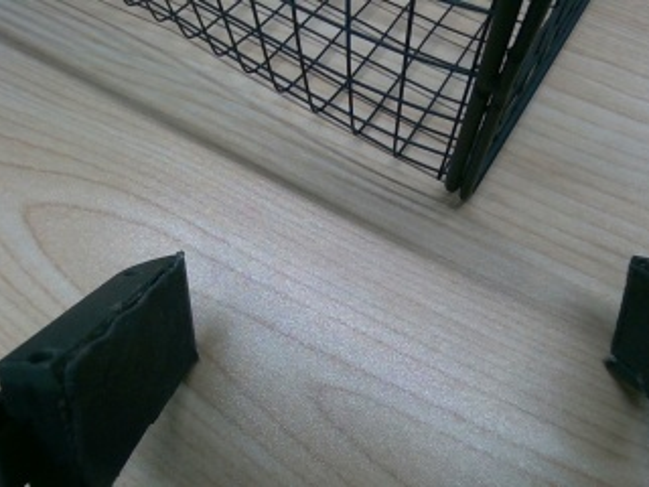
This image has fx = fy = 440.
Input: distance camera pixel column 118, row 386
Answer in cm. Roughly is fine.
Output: Estimated at 6 cm.
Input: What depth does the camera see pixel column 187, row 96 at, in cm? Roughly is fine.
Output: I'd say 13 cm.
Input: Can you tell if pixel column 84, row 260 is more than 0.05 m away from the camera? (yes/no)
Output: yes
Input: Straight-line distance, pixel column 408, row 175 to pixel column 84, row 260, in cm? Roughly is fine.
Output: It comes to 8 cm.
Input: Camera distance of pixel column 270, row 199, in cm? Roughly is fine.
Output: About 12 cm.
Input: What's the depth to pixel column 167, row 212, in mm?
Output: Approximately 116 mm.
